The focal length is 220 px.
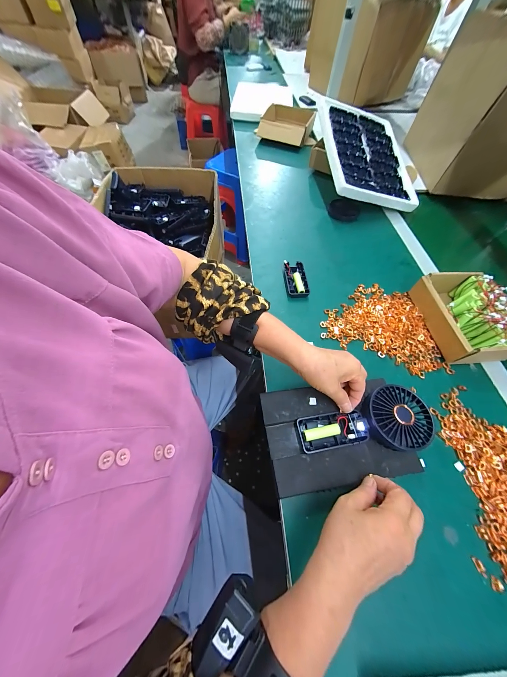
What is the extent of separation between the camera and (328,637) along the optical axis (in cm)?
18.3

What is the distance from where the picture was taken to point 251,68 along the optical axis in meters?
1.250

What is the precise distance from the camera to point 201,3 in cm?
121.6

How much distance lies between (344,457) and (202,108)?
2408mm

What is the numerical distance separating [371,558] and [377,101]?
4.924 ft

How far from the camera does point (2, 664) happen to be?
106 mm

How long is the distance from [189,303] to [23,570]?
25.3 centimetres

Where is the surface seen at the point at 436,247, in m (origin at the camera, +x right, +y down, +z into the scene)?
(0.617, -0.307, 0.742)

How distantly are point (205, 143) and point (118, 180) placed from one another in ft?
5.181

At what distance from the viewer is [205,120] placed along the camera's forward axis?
2.056 metres

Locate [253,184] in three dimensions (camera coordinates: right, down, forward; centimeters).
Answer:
(-0.1, -46.7, 66.8)

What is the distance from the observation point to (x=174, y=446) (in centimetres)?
23.0

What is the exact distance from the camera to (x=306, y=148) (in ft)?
2.530

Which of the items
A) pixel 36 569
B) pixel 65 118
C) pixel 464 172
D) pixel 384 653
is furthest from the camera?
pixel 65 118

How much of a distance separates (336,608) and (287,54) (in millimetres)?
2286

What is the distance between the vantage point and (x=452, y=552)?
27.4cm

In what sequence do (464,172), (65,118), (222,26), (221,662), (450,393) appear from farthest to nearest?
(65,118) > (222,26) > (464,172) > (450,393) > (221,662)

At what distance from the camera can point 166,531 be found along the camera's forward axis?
19.6 cm

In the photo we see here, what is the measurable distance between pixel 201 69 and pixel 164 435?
94.40 inches

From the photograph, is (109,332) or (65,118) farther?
(65,118)

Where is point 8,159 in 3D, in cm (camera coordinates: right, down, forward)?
(-15.9, -11.6, 14.3)

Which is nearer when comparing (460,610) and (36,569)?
(36,569)

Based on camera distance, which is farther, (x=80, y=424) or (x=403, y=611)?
(x=403, y=611)
